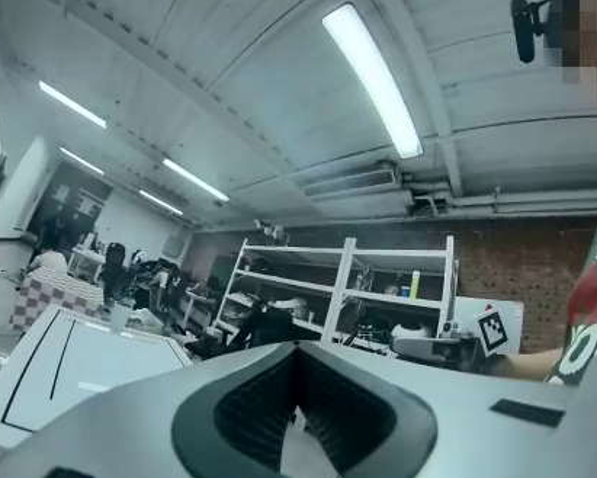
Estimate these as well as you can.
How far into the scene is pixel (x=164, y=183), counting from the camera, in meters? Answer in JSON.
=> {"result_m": 4.749}
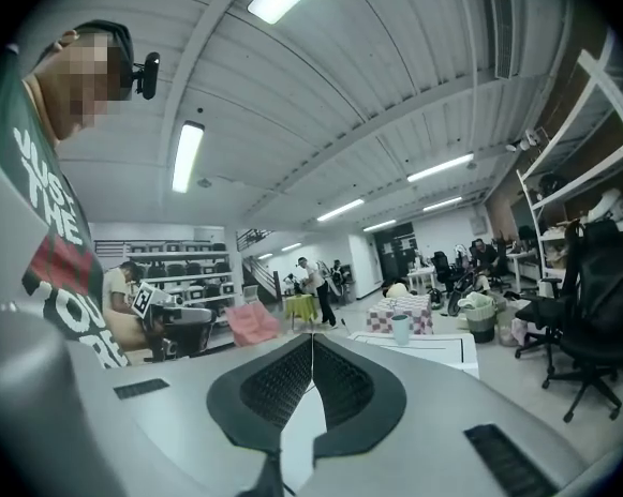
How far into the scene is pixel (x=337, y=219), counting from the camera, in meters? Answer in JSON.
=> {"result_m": 5.248}
